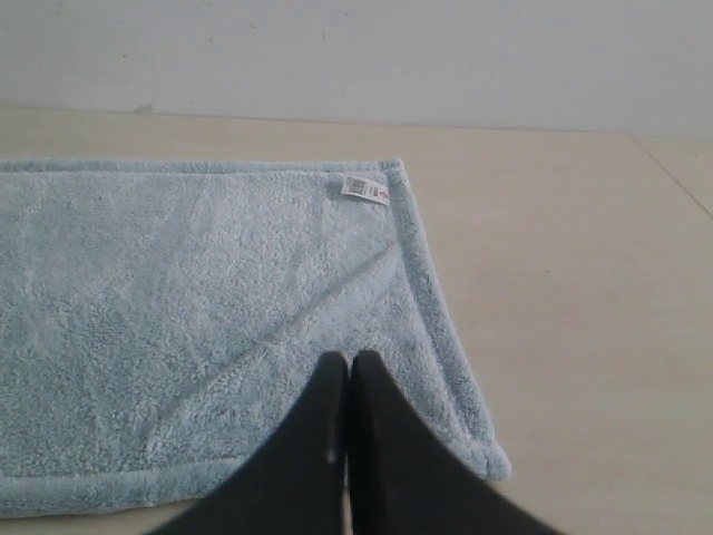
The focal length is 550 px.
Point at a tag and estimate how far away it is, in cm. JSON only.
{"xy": [364, 188], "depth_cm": 52.5}
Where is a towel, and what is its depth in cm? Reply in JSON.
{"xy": [188, 322], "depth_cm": 36.9}
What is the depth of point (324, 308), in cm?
38.7
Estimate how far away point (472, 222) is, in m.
0.493
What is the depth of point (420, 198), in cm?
52.3
